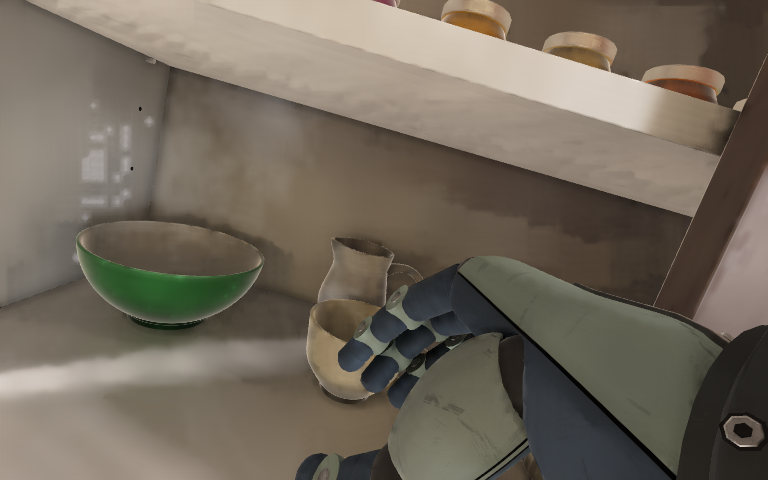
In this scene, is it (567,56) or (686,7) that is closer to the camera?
(567,56)

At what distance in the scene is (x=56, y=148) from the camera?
0.304 m

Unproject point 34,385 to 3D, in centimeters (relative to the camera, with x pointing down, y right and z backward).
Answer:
(9.1, -21.9, -23.1)

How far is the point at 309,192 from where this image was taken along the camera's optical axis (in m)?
0.440

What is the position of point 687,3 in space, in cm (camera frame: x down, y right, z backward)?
(-25.2, 32.4, -39.3)

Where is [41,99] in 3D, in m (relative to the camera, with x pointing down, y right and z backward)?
(-0.107, -0.261, -0.280)

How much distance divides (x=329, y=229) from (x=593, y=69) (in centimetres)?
34.5

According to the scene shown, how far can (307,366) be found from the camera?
1.087 ft

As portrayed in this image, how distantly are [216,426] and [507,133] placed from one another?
0.870 ft

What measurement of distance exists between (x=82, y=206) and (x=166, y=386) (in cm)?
20.6

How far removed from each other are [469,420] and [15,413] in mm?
272

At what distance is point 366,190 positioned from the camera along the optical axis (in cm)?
43.8

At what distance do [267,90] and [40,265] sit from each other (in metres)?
0.257

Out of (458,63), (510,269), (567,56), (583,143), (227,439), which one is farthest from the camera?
(567,56)

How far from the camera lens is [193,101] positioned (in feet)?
1.385

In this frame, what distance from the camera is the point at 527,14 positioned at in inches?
15.67

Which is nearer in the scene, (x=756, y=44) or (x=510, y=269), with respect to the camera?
(x=510, y=269)

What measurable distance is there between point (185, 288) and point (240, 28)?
0.659 ft

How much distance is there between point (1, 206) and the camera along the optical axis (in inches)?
10.74

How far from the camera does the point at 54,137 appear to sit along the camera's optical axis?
29.9 cm

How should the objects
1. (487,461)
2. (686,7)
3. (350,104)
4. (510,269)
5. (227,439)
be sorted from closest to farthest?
(487,461), (510,269), (227,439), (350,104), (686,7)

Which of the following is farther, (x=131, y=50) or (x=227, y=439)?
(x=131, y=50)

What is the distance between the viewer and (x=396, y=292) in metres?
0.155
